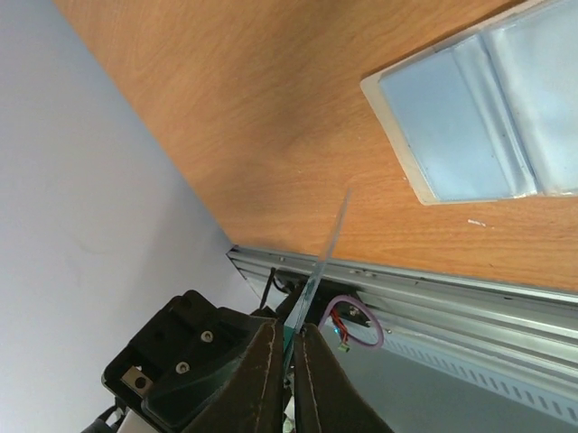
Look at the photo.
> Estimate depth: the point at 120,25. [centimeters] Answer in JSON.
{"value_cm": 45.1}
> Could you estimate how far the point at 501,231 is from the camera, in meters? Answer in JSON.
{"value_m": 0.240}
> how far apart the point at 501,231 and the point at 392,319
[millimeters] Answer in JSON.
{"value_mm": 226}
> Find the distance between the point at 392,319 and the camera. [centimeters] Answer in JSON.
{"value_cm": 43.3}
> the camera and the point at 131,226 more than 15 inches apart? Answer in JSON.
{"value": true}
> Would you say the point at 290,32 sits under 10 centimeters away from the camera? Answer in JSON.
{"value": false}
